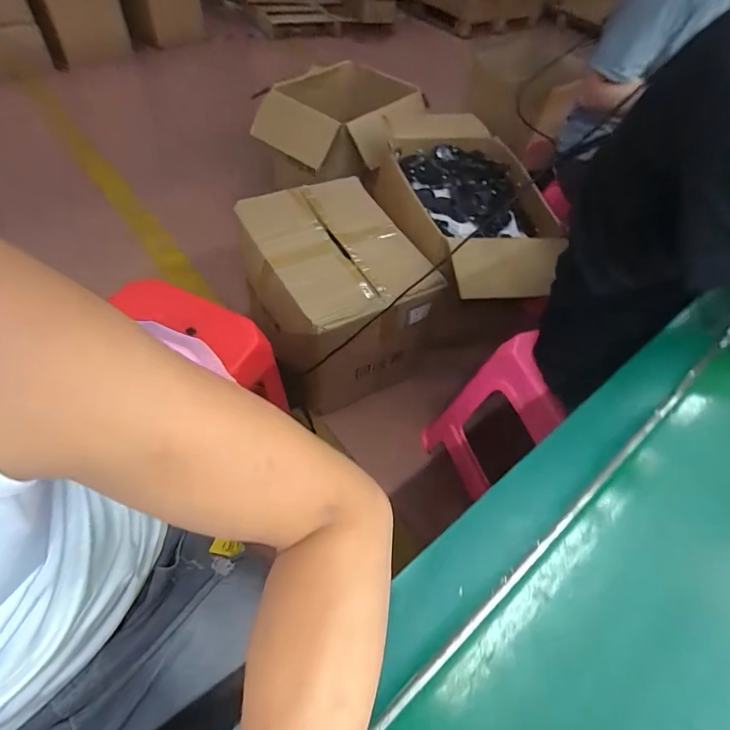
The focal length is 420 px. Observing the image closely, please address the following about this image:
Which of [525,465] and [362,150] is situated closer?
[525,465]

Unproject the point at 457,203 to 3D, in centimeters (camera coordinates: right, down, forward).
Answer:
(26.4, -45.8, 119.1)

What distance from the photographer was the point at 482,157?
1439mm

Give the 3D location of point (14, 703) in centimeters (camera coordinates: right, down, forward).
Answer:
(-26.1, 25.3, 31.3)

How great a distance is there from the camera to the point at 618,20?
906mm

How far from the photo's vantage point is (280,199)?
1183 millimetres

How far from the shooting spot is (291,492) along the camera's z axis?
24.0 cm

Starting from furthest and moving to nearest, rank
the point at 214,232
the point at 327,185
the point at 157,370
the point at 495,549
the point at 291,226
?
1. the point at 214,232
2. the point at 327,185
3. the point at 291,226
4. the point at 495,549
5. the point at 157,370

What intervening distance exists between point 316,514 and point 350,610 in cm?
5.5

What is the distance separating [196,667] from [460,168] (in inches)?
56.00

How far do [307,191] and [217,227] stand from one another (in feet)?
3.134

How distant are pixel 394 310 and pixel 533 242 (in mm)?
412

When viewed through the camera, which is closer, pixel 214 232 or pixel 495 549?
pixel 495 549

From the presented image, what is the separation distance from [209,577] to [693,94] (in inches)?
33.91

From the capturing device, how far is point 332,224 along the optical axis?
45.19 inches

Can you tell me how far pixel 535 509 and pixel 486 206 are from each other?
3.442ft

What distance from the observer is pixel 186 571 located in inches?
17.17

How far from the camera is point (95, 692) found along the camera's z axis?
1.198ft

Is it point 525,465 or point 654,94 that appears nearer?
point 525,465

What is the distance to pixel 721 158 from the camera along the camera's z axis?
0.622 meters

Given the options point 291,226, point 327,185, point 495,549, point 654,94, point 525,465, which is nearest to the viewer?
point 495,549

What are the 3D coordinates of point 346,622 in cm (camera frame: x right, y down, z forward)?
(-1.0, 14.3, 23.2)

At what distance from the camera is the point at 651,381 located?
43.2 centimetres
